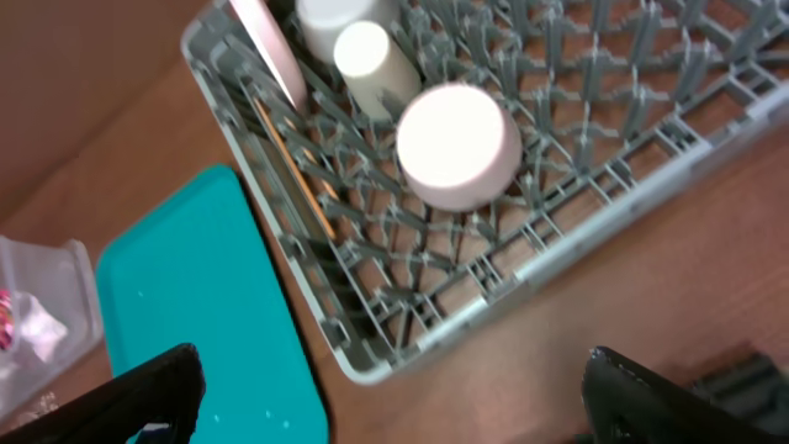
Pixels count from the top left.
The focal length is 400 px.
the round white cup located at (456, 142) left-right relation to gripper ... right
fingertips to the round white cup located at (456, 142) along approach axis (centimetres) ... 27
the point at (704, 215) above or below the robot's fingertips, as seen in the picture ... above
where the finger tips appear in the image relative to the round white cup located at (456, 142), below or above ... below
